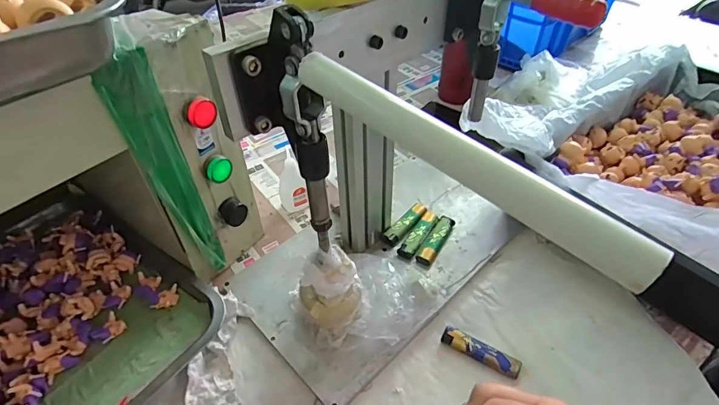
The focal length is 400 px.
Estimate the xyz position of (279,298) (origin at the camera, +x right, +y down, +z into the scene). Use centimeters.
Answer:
(-9.2, 11.0, 46.2)

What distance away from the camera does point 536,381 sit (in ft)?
1.306

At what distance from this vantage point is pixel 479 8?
0.365 metres

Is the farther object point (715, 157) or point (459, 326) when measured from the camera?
point (715, 157)

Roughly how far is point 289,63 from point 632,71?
2.064 feet

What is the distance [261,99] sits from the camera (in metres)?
0.266

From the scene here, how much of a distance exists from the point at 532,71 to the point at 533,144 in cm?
28.5

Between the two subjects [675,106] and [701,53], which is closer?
[675,106]

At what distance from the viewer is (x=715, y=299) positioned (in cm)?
37.6

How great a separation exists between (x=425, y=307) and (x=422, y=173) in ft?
0.800

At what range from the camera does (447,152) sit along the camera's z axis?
19.1cm

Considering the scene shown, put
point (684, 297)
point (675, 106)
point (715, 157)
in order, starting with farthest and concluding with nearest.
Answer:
1. point (675, 106)
2. point (715, 157)
3. point (684, 297)

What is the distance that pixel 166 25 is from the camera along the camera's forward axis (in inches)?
13.44

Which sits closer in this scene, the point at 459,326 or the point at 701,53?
the point at 459,326

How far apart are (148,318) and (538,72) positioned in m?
0.703

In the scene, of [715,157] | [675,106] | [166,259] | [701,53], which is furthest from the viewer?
[701,53]

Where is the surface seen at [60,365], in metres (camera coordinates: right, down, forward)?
(-0.290, 0.159, 0.391)

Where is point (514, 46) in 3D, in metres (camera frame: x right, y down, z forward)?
(0.317, -0.319, 0.823)

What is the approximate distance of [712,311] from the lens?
1.274 feet

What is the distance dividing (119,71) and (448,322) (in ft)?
1.284

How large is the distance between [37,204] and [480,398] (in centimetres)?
60.0

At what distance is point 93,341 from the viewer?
16.27 inches

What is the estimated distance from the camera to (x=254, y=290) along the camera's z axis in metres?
0.474
